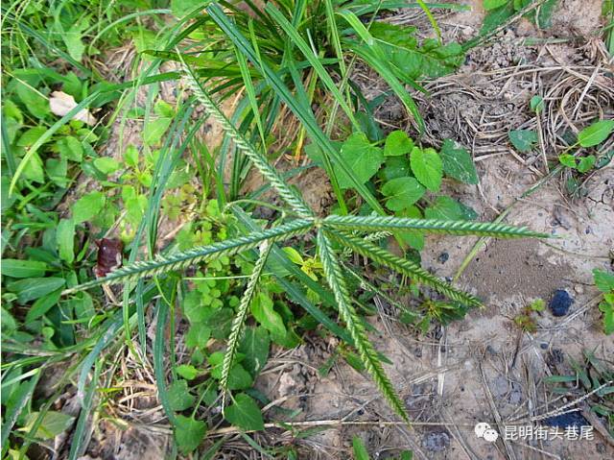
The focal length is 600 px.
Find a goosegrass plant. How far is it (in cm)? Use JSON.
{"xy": [325, 254], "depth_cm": 18.2}
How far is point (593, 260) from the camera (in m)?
0.288
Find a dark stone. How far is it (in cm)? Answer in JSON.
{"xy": [567, 421], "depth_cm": 27.1}
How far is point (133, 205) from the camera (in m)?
0.314
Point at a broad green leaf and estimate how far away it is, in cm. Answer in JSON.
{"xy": [359, 159], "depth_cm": 27.7}
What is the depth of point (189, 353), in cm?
31.4
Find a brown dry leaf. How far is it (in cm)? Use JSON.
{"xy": [67, 106], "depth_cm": 35.7}
